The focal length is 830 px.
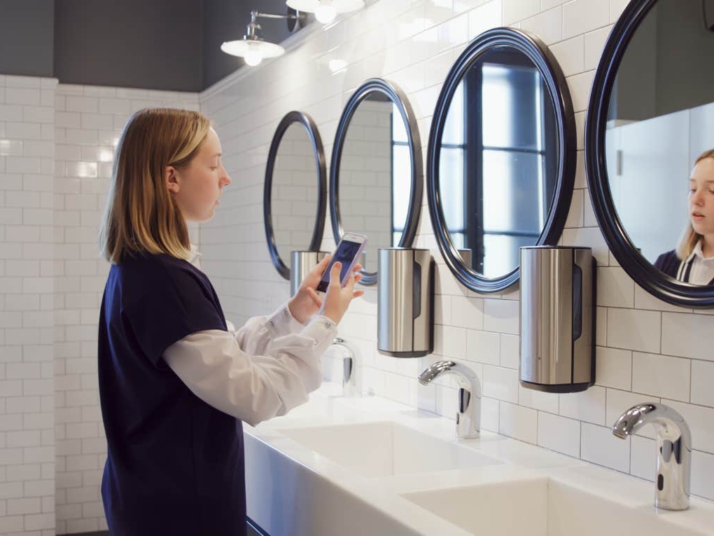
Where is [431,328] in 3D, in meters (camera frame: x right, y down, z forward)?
(0.22, 0.18, 2.41)

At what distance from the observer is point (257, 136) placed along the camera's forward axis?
12.8 ft

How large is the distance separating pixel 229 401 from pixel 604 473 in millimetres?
818

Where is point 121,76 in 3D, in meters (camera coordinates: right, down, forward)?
(-1.33, -1.08, 4.69)

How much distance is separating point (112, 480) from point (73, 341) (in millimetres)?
3152

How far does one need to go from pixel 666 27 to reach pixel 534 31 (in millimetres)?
453

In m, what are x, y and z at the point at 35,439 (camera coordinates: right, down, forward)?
(-1.63, 0.87, 4.21)

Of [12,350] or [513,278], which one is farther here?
[12,350]

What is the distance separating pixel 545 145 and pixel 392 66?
2.90 feet

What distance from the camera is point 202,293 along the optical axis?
1510 millimetres

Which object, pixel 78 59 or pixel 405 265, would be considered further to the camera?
pixel 78 59

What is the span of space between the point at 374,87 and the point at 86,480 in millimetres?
2964

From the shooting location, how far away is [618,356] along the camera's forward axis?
1.74 metres

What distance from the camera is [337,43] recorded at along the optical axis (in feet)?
10.1

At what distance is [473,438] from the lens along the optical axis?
6.84ft

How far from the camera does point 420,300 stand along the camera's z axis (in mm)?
2382

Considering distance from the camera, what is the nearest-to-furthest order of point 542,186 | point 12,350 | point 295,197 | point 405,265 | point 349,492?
1. point 349,492
2. point 542,186
3. point 405,265
4. point 295,197
5. point 12,350

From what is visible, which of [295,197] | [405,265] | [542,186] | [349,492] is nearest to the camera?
[349,492]

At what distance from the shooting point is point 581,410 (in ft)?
6.09

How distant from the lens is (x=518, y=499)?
5.59ft

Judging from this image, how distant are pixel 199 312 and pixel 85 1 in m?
3.70

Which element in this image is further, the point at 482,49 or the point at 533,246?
the point at 482,49

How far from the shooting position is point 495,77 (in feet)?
7.05
